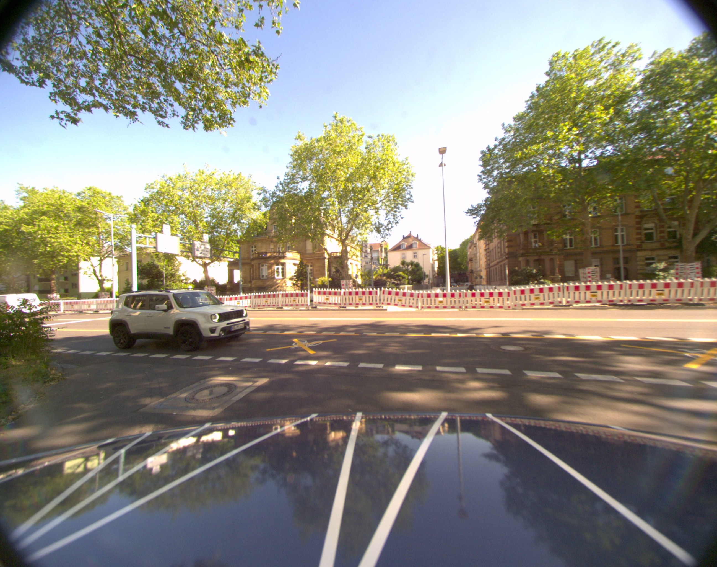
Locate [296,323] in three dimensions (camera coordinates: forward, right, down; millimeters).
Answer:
(11389, -2860, 1671)

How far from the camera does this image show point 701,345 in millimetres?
5646

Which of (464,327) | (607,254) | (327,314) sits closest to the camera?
(464,327)

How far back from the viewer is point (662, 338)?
6.49m

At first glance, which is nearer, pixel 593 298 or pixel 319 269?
pixel 593 298

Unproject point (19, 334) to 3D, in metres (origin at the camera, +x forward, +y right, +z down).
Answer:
(5.36, -7.24, 1.02)

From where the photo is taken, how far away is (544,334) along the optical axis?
7393 millimetres

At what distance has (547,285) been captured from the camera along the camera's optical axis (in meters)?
27.0

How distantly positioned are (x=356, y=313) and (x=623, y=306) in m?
12.1

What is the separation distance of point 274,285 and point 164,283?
20.6m

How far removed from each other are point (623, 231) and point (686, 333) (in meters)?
33.6

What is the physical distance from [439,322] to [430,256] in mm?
61426

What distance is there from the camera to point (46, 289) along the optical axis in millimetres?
60427

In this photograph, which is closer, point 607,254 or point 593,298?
point 593,298

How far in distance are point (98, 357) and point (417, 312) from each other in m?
12.2

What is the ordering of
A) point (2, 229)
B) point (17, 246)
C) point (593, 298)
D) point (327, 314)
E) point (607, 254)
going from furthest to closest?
point (17, 246) > point (2, 229) > point (607, 254) > point (593, 298) > point (327, 314)

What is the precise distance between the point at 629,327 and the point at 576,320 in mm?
1525

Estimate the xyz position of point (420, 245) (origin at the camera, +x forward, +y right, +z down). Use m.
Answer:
(70.08, 16.71, -11.31)

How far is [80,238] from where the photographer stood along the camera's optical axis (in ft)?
114

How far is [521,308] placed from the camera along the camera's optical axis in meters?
12.0

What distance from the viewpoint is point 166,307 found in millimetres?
6957

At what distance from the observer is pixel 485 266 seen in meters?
55.2

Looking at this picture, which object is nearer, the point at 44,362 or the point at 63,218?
the point at 44,362
